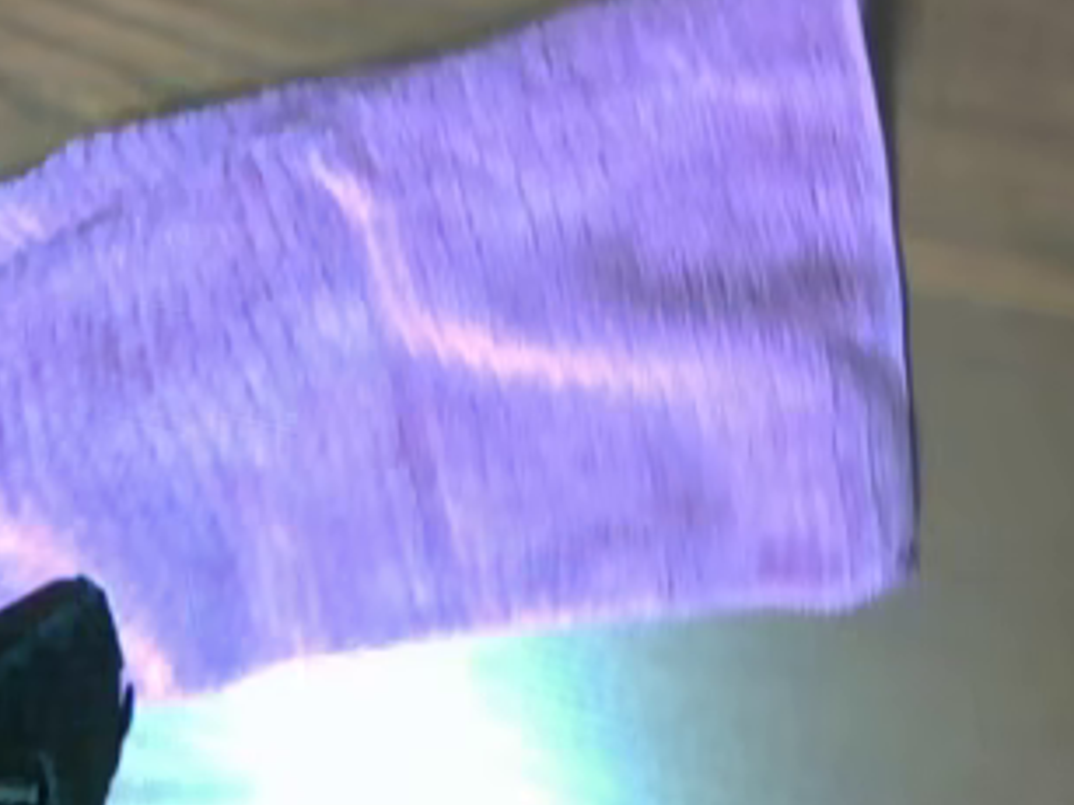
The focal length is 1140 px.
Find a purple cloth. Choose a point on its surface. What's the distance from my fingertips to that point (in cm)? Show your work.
Where the fingertips would meet: at (620, 671), depth ≈ 9.5 cm
Purple cloth: at (411, 351), depth ≈ 31.4 cm
Forward = object depth − fingertip depth = 31.4 − 9.5 = 21.9 cm
Right of the fingertips ≈ -5.8 cm
Down from the fingertips ≈ -0.8 cm
Total distance = √(forward² + right² + down²) = √(21.9² + (-5.8)² + (-0.8)²) = 22.7 cm
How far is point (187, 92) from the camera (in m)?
0.33
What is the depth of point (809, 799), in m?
0.30
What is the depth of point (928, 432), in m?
0.30
